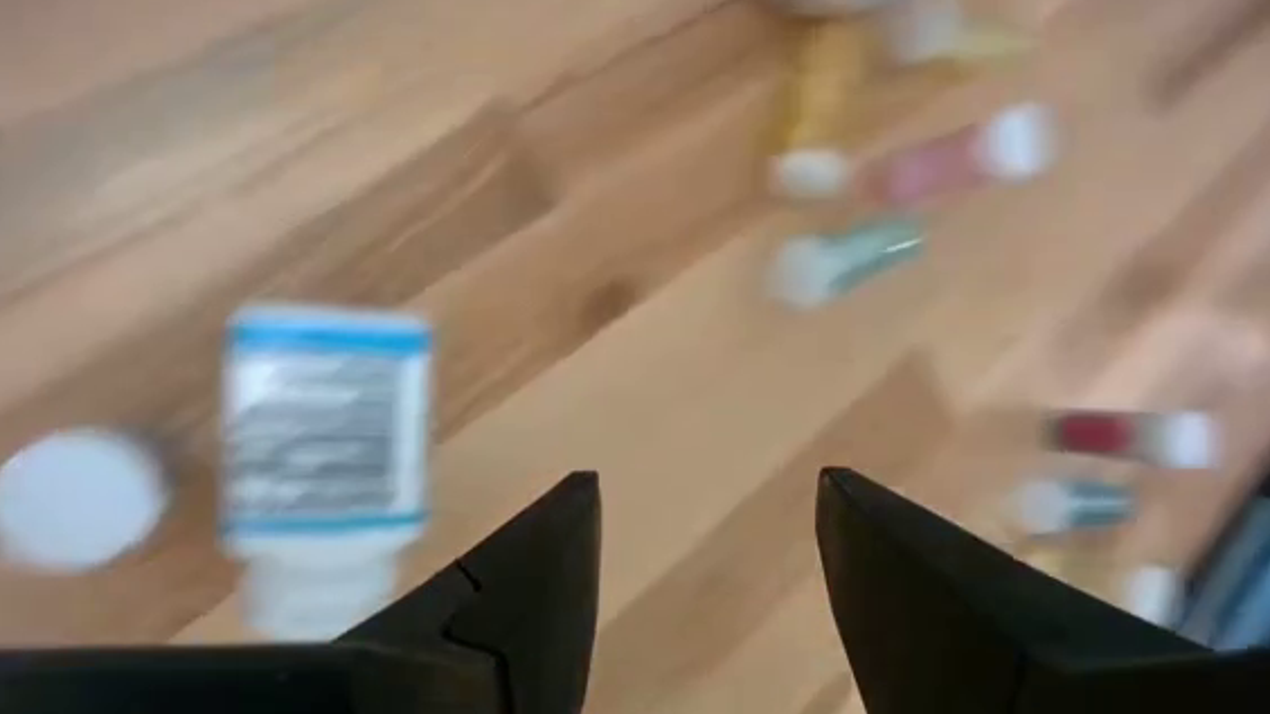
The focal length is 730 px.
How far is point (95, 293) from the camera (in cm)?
19.2
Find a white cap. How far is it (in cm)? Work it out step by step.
Pixel: (73, 501)
Opposite edges: (62, 431), (89, 568)
Apparent span = √((89 − 62)² + (568 − 431)²) = 140 px
Real span ≈ 2.7 cm
Distance = focal length × real span / apparent span = 730 × 2.7 / 140 = 14.1 cm
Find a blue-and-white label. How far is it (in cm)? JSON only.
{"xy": [323, 447], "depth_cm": 18.1}
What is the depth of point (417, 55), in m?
0.228
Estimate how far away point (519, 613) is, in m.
0.064
